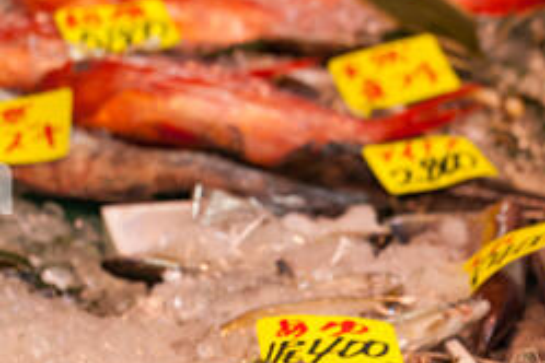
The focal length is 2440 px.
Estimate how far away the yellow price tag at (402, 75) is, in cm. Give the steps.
Edges: (337, 91), (448, 59)
Physical span: about 10.7 cm
Span in pixels = sqrt((448 - 337)^2 + (91 - 59)^2) = 116 px
Depth = focal length * physical span / span in pixels = 2440 * 10.7 / 116 = 225.1 cm
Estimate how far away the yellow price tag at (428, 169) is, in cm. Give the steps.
Edges: (372, 174), (484, 154)
Physical span: about 9.6 cm
Span in pixels = sqrt((484 - 372)^2 + (174 - 154)^2) = 114 px
Depth = focal length * physical span / span in pixels = 2440 * 9.6 / 114 = 205.5 cm
